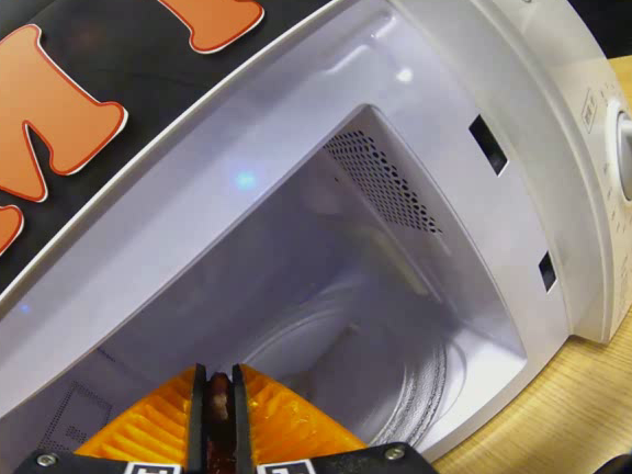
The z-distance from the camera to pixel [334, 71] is nine centimetres.
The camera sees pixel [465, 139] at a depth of ten centimetres.
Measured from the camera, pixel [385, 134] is ten centimetres away.
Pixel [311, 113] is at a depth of nine centimetres.
